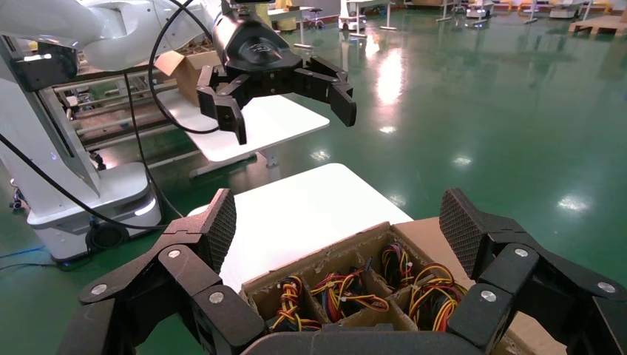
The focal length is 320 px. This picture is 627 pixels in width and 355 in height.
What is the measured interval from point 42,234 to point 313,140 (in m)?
1.89

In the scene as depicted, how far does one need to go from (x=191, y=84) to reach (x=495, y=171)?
2.01 meters

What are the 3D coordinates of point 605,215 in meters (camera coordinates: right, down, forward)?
(1.605, 0.192, 1.772)

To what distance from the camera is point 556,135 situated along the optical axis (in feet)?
8.32

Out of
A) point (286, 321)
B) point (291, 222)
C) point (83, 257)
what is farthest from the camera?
point (83, 257)

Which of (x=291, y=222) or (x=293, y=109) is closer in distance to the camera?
(x=291, y=222)

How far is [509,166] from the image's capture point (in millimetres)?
2222

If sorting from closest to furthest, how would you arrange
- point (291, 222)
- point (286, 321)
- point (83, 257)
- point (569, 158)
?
point (286, 321) → point (291, 222) → point (83, 257) → point (569, 158)

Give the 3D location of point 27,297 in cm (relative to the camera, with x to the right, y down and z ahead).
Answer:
(-145.2, 58.8, 161.0)

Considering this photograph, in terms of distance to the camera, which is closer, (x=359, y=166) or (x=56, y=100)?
(x=56, y=100)

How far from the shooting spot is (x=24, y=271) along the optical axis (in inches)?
69.05

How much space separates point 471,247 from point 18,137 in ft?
6.25

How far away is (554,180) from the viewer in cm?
206.3

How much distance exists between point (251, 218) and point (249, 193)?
0.477ft

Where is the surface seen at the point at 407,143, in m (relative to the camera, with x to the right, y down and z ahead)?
(0.733, -0.306, 2.600)

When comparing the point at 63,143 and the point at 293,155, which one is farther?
the point at 293,155

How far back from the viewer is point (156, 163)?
2500 mm

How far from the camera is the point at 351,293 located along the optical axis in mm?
422

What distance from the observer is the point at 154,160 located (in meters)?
2.62

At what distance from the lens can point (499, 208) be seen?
6.188 ft

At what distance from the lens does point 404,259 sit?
1.541 ft

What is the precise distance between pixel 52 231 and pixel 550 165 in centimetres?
305.5

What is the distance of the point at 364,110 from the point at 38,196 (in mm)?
2580
